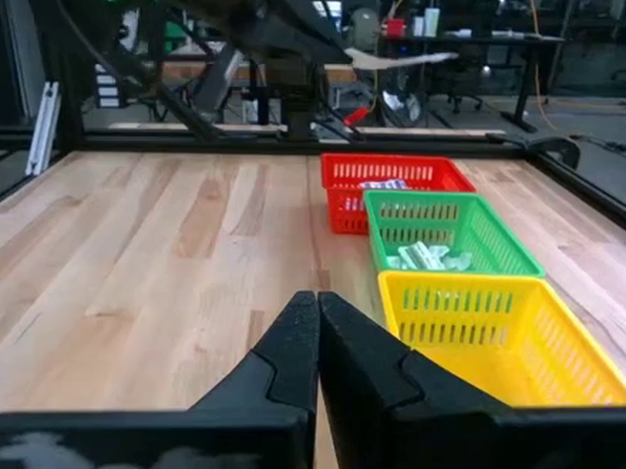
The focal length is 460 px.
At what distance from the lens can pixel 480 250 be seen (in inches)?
16.77

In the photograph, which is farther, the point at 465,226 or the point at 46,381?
the point at 465,226

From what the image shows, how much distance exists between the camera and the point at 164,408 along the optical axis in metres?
0.273

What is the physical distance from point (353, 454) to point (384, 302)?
0.211 metres

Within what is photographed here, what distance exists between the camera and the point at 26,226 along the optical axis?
48.0cm

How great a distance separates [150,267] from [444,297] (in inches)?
10.14

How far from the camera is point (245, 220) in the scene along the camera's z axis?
0.514 metres

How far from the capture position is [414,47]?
143.01 inches

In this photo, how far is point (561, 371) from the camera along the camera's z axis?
28.1cm

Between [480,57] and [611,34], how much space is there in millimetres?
1161

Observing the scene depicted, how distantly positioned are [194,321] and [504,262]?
0.822 ft

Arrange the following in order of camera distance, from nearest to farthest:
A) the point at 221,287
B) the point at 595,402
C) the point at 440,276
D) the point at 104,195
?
the point at 595,402
the point at 440,276
the point at 221,287
the point at 104,195

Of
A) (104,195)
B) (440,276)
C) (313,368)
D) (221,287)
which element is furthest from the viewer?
(104,195)

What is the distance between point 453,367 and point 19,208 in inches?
19.67

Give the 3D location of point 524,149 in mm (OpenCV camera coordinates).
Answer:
(329, -132, 749)

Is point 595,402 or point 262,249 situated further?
point 262,249

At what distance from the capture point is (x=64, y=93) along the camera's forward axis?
2.276 ft

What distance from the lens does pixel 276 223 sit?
1.683 ft

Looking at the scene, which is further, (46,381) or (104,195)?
(104,195)

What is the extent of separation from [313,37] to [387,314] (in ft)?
0.723

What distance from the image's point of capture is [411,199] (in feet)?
1.479

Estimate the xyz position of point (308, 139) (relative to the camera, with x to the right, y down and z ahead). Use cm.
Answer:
(-0.9, -15.0, 74.3)

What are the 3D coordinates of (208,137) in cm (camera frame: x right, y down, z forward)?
(-16.9, -15.7, 74.0)
